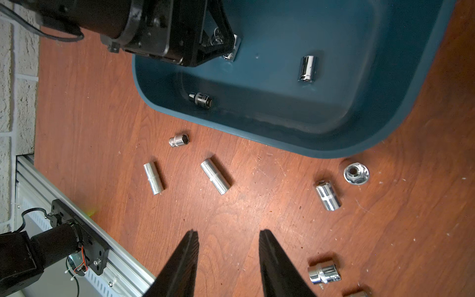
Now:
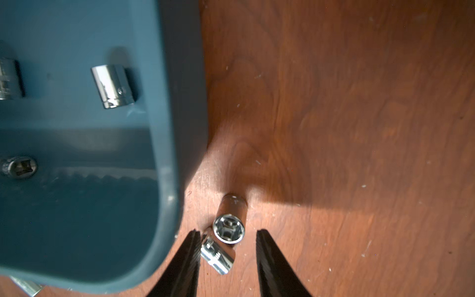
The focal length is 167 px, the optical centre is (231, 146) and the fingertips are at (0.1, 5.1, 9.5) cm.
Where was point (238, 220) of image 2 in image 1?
[366, 169]
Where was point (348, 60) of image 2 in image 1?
[473, 93]
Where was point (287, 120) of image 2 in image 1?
[416, 119]
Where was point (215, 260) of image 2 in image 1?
[327, 199]
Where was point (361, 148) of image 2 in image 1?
[468, 150]
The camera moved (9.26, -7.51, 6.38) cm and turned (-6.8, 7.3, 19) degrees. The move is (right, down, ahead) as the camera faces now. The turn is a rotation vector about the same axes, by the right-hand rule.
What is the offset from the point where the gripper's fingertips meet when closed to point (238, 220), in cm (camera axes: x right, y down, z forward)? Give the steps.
Match in image 1: (366, 169)
Lens distortion: small
With the camera's turn undone = (366, 169) rotated by (6.8, -7.3, -19) degrees = (332, 110)
Disparity in y = 110 − 220 = -110 px
Pixels from centre = 110 − 146 = -36 px
Depth = (focal length × move down − pixels from centre × move ahead) ÷ disparity = (167 × (-7.51) − (-36) × 6.38) ÷ (-110) = (-1254.17 − (-229.68)) ÷ (-110) = -1024.49 ÷ (-110) = 9.3 cm
Right of the camera ≈ 0.4 cm
Down from the camera ≈ 3.8 cm
From the fingertips = (right, down, depth) − fingertips = (0.4, 3.8, 9.3) − (0.1, 5.1, 9.5) = (0.3, -1.3, -0.2) cm
Between the fingers? maybe
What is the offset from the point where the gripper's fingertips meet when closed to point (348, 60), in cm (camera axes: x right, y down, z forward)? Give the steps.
Match in image 1: (473, 93)
Lens distortion: small
With the camera's turn undone = (473, 93) rotated by (6.8, -7.3, -19) degrees = (401, 13)
Disparity in x = 401 − 348 = 53 px
Pixels from centre = 401 − 231 = 170 px
Depth = (focal length × move right − pixels from centre × move ahead) ÷ disparity = (167 × 9.26 − 170 × 6.38) ÷ 53 = (1546.42 − 1084.6) ÷ 53 = 461.82 ÷ 53 = 8.7 cm
Right of the camera ≈ 6.1 cm
Down from the camera ≈ -4.2 cm
From the fingertips = (right, down, depth) − fingertips = (6.1, -4.2, 8.7) − (0.1, 5.1, 9.5) = (6.0, -9.3, -0.8) cm
Between the fingers? no
